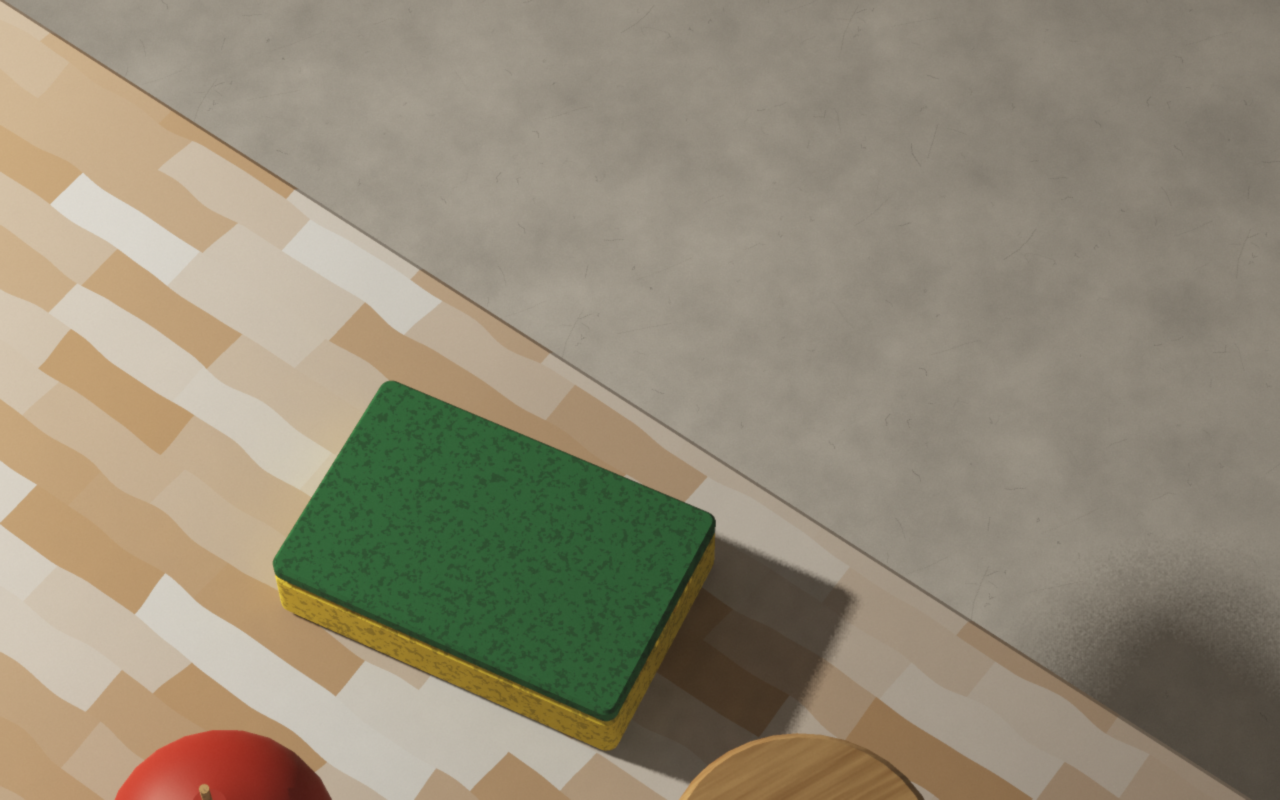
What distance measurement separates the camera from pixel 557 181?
1804 millimetres

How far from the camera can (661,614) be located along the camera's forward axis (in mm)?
808

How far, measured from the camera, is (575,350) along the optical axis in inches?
68.51

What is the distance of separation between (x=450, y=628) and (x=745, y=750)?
157mm

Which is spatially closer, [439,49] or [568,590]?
[568,590]

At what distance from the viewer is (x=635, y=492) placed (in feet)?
2.718

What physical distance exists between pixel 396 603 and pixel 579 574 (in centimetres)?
5.1

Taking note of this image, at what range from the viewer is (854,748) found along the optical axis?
26.37 inches

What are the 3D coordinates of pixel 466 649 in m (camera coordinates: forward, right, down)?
(0.803, -0.047, 0.068)

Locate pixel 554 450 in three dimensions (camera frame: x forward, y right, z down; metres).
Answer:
(0.836, -0.024, 0.014)

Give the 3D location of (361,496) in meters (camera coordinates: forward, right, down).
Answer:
(0.828, -0.079, 0.027)

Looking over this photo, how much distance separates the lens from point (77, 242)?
90.5 centimetres

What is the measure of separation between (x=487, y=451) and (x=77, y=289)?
5.89 inches

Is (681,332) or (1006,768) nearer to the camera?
(1006,768)

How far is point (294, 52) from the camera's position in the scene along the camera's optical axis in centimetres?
185.6

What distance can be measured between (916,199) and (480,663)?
3.394 ft

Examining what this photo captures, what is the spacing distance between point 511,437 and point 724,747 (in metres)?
0.107

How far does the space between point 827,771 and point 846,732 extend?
0.153m

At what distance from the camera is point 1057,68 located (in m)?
1.849

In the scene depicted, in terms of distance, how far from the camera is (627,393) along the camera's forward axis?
1725 mm
